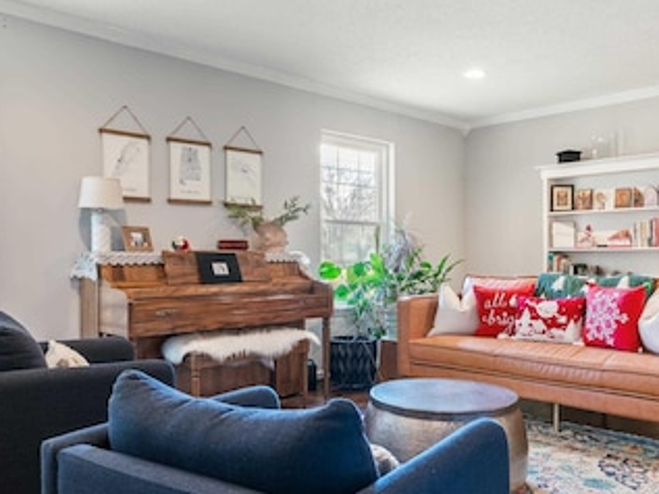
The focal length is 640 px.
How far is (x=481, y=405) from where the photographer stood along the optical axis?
2532 millimetres

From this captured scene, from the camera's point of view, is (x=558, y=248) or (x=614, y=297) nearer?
(x=614, y=297)

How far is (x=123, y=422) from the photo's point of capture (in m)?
1.42

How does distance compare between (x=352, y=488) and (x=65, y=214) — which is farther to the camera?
(x=65, y=214)

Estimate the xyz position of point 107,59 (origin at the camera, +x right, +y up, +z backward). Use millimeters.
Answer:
(-1346, 1146, -4031)

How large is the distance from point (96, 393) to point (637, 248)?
14.2ft

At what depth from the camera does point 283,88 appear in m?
4.94

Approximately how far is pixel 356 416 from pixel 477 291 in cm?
325

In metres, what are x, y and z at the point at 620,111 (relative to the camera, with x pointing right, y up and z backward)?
(2.48, 1.15, -5.29)

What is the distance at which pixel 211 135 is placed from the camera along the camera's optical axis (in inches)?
178

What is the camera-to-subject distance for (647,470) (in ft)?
9.56

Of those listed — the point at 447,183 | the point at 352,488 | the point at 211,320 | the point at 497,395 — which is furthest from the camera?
the point at 447,183

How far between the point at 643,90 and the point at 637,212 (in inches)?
39.5

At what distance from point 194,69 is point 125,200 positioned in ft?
3.40

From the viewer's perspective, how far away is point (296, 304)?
4.37m

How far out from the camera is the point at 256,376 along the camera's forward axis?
4280 mm

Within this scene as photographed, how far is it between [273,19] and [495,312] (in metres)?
2.28

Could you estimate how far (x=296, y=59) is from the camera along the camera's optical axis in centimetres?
449

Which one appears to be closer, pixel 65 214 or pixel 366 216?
pixel 65 214

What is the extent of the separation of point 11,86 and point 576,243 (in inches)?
174

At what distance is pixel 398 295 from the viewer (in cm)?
517

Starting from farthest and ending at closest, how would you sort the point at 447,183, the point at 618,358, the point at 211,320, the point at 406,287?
the point at 447,183 > the point at 406,287 > the point at 211,320 > the point at 618,358

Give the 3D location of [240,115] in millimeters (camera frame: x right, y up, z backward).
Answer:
(-629, 945, -4667)
